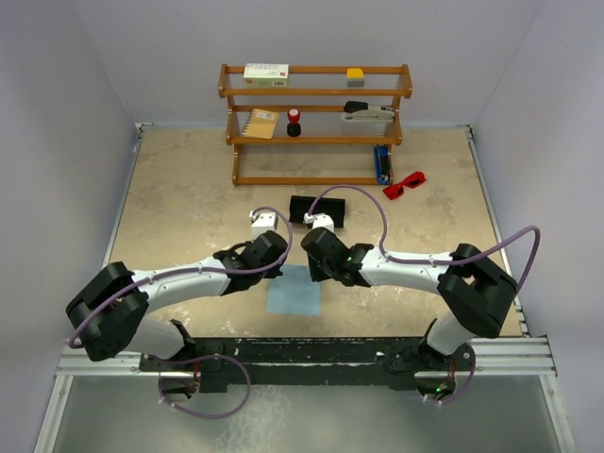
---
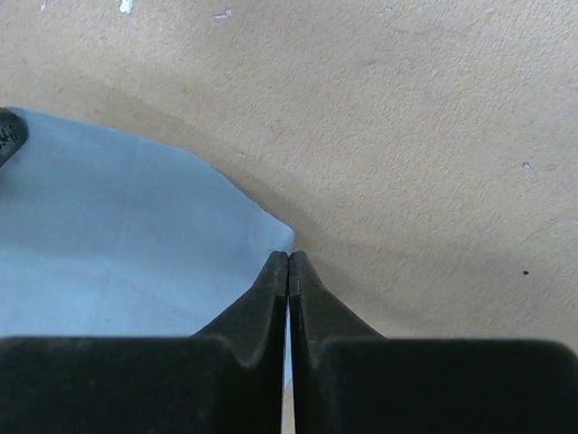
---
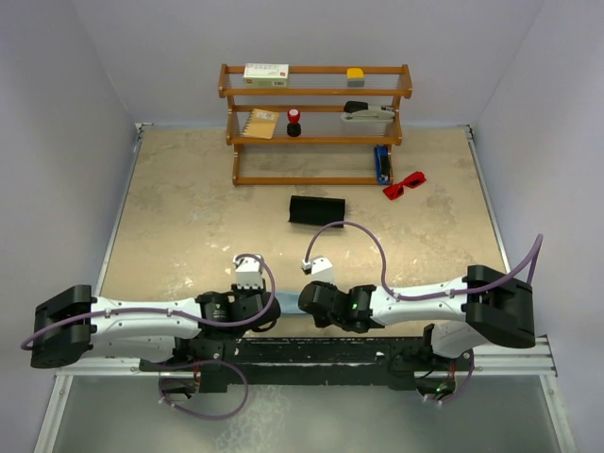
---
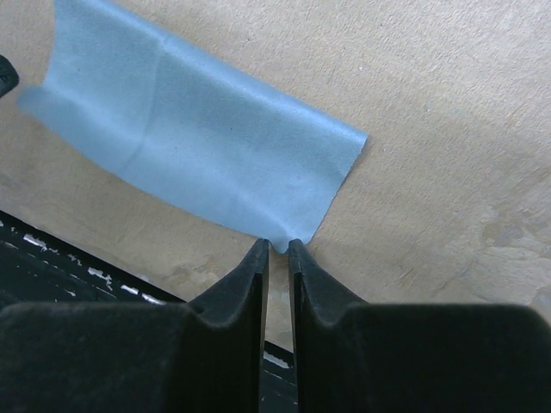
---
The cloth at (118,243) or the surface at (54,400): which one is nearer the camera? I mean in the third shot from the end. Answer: surface at (54,400)
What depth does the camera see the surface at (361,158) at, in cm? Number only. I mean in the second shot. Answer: 15.9
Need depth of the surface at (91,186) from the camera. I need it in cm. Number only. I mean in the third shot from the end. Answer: 16.9
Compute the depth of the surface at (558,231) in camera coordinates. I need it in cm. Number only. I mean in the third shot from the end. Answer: 15.4
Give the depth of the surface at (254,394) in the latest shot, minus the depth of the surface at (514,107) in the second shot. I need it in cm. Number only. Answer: -6.4
